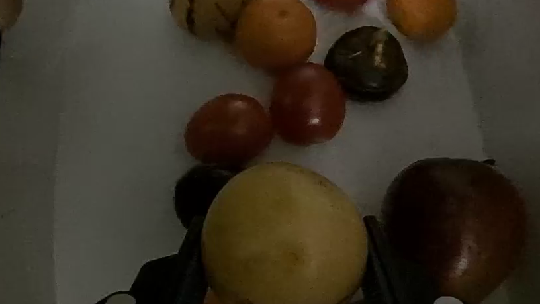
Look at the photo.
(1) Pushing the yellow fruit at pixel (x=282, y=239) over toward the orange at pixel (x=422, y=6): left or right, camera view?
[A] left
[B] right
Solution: B
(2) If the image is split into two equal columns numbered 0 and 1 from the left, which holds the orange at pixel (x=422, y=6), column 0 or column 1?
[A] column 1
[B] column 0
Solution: A
